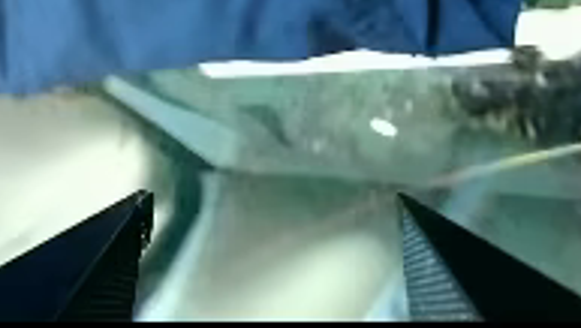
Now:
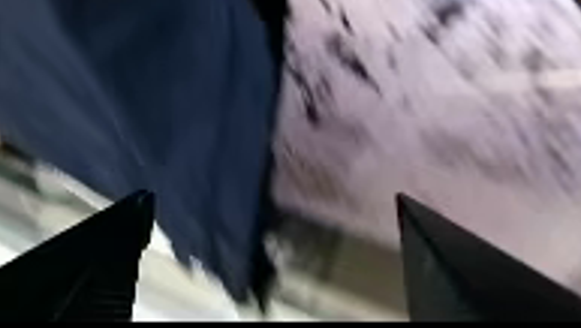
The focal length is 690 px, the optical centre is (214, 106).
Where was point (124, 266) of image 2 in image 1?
on the gripper
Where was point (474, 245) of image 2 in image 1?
on the gripper
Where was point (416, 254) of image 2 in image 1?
on the gripper
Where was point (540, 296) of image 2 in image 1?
on the gripper
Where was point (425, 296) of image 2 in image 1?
on the gripper
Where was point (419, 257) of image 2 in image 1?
on the gripper
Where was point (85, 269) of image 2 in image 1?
on the gripper
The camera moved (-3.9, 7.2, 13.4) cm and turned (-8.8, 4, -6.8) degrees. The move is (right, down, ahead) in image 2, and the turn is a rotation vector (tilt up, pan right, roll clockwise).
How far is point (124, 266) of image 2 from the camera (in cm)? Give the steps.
In image 1: it moves with the camera, so can't triangulate
Depth by eye ~ 14.7 cm
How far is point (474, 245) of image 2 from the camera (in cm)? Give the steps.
In image 1: it moves with the camera, so can't triangulate
Depth by eye ~ 13.3 cm
